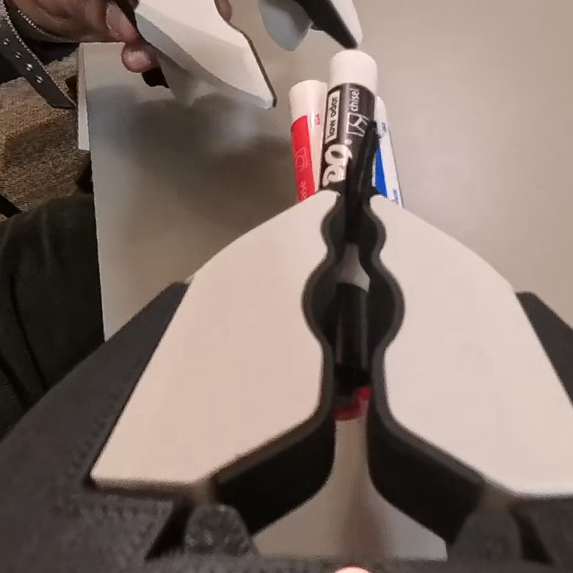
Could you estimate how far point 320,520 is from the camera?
7.73 inches

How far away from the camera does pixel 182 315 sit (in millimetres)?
94

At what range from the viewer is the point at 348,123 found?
0.542 feet

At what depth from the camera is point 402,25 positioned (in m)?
0.309

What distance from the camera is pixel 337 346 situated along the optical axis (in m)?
0.135

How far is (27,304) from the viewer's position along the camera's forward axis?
1.261 ft
